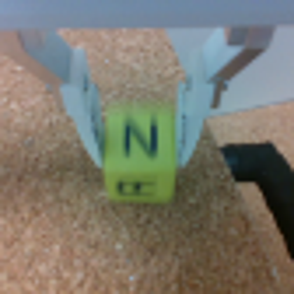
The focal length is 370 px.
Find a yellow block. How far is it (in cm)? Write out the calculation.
Position in the image: (141, 162)
Edges: (140, 106), (140, 201)
Size in pixels = 201 - 106 = 95 px
Physical size ≈ 4.9 cm
Depth = focal length × physical size / size in pixels = 370 × 4.9 / 95 = 19.1 cm
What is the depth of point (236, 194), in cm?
20.5
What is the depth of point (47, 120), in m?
0.234
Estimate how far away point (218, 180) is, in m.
0.210
